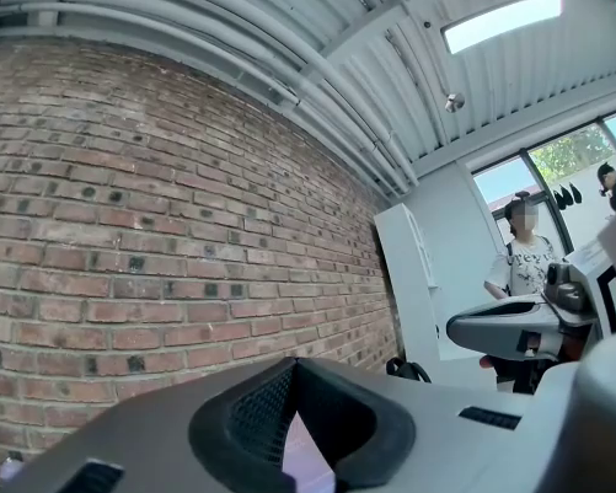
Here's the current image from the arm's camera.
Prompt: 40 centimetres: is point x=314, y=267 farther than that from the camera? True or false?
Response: True

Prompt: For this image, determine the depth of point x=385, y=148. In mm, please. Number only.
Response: 1638

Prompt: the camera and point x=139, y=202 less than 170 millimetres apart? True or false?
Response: False

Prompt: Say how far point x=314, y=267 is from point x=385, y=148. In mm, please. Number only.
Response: 1512

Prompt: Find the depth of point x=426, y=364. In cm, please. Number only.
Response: 99.8

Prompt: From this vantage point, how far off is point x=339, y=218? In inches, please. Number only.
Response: 46.2

